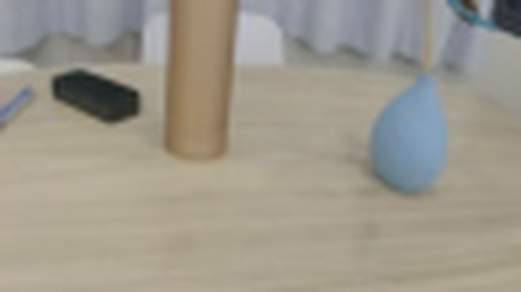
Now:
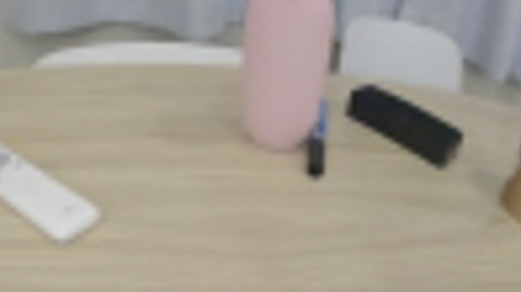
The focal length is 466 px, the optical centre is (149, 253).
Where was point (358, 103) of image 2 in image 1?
[61, 85]
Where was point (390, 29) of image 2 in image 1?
hidden
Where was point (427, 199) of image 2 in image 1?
[73, 148]
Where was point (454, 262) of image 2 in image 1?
[58, 190]
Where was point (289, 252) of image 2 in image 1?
out of view
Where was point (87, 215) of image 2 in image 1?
out of view
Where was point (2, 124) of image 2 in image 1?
out of view
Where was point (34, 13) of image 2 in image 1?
out of view
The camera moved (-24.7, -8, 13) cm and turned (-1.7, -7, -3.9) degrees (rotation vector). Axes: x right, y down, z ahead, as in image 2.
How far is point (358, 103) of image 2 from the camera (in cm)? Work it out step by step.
In image 1: (61, 85)
Lens distortion: too large to triangulate
Depth ~ 42.4 cm
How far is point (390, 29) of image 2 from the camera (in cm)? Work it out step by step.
In image 1: hidden, so can't triangulate
Depth ~ 81.0 cm
